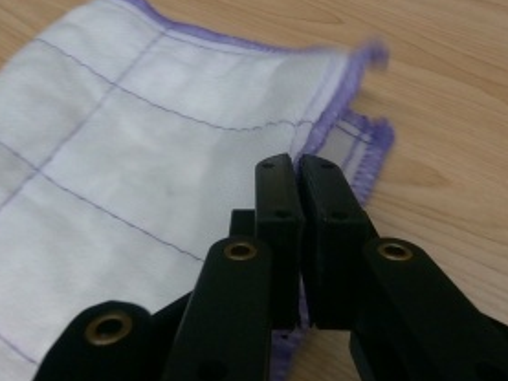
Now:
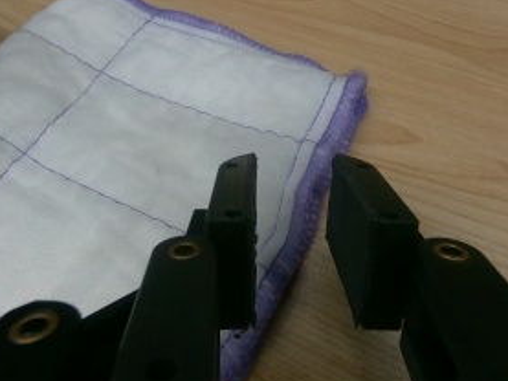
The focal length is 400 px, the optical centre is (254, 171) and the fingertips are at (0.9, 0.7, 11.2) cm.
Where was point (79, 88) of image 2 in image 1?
[93, 102]
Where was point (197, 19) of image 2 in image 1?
[212, 33]
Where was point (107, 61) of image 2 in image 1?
[121, 73]
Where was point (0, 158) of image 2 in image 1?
[15, 174]
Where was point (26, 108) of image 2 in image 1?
[41, 123]
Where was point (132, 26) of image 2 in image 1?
[147, 38]
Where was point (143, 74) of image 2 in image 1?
[158, 87]
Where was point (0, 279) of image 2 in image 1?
[11, 302]
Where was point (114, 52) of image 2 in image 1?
[128, 64]
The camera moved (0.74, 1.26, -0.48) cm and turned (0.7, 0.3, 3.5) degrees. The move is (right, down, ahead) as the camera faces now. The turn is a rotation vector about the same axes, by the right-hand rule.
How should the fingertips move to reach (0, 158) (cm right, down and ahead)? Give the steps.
Match in image 1: (15, 174)
Lens distortion: small
Without the rotation = (15, 174) rotated by (-0.7, -0.3, -3.5) degrees = (13, 194)
Parallax in y = 194 - 158 = 36 px
Pixels from centre = 194 - 171 = 23 px
Depth = (focal length * move down - pixels from centre * move ahead) / parallax = (400 * 1.26 - 23 * (-0.48)) / 36 = (504 - (-11.04)) / 36 = 515.04 / 36 = 14.3 cm
Right of the camera = (x - centre x) * depth / focal length = (0 - 254) * 14.3 / 400 = -9.1 cm
Down from the camera = (y - centre y) * depth / focal length = (158 - 171) * 14.3 / 400 = -0.5 cm
Offset = (right, down, depth) - fingertips = (-9.1, -0.5, 14.3) - (0.9, 0.7, 11.2) = (-10.0, -1.2, 3.1) cm
Between the fingers? no
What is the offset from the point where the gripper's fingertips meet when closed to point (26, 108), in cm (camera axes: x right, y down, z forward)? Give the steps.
Match in image 1: (41, 123)
Lens distortion: small
Without the rotation = (41, 123) rotated by (-0.7, -0.3, -3.5) degrees = (36, 141)
Parallax in y = 141 - 108 = 33 px
Pixels from centre = 141 - 171 = -30 px
Depth = (focal length * move down - pixels from centre * move ahead) / parallax = (400 * 1.26 - (-30) * (-0.48)) / 33 = (504 - 14.4) / 33 = 489.6 / 33 = 14.8 cm
Right of the camera = (x - centre x) * depth / focal length = (26 - 254) * 14.8 / 400 = -8.4 cm
Down from the camera = (y - centre y) * depth / focal length = (108 - 171) * 14.8 / 400 = -2.3 cm
Offset = (right, down, depth) - fingertips = (-8.4, -2.3, 14.8) - (0.9, 0.7, 11.2) = (-9.3, -3.0, 3.6) cm
Between the fingers? no
